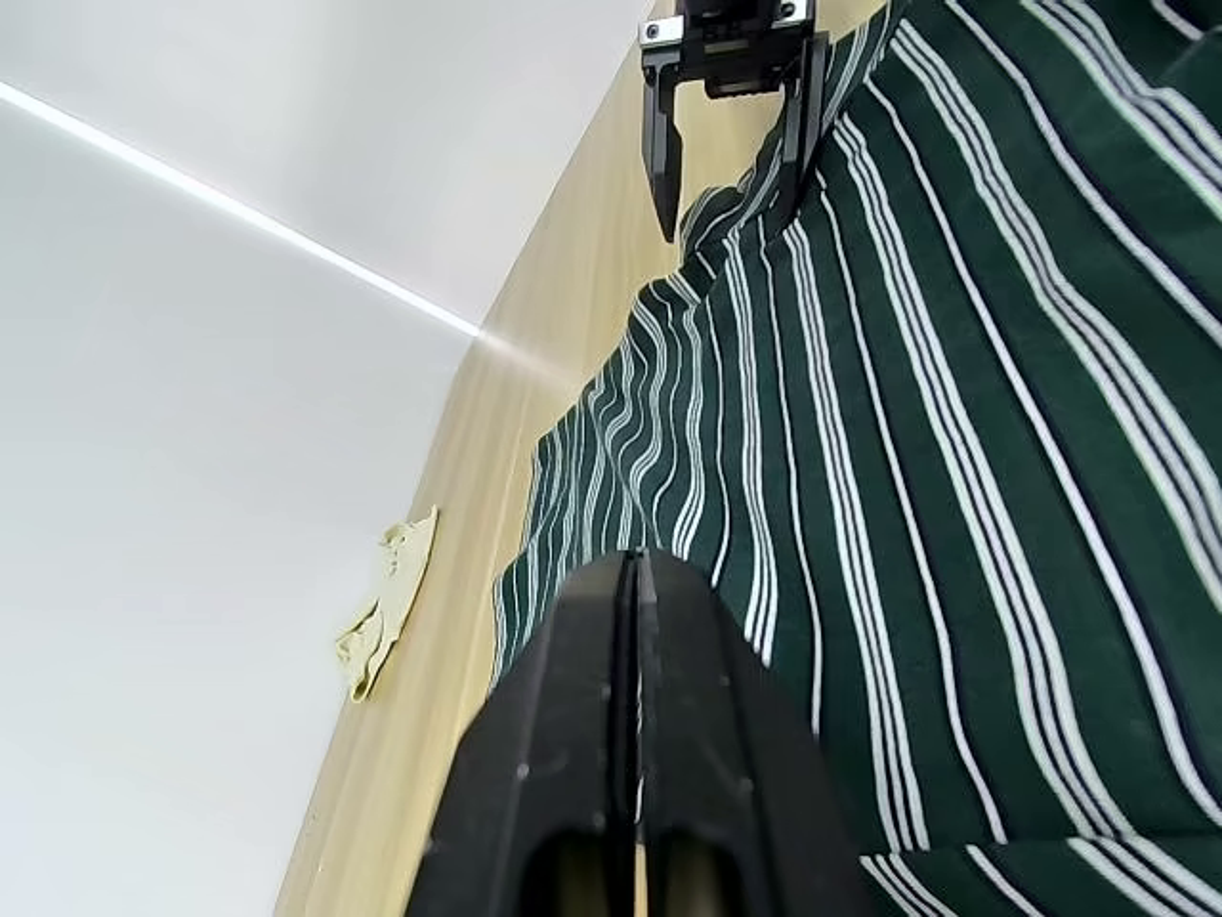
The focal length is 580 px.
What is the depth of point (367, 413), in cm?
87.0
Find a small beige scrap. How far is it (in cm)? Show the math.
Location: (363, 648)
Edge pixels: (349, 680), (420, 521)
Size in the image = sqrt((420 - 349)**2 + (680 - 521)**2) = 174 px
Physical size ~ 20.3 cm
Distance = focal length * physical size / size in the image = 580 * 20.3 / 174 = 67.7 cm
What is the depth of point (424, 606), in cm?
59.0
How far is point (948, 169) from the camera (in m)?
0.196
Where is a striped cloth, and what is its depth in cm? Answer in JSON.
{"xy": [919, 411], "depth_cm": 17.8}
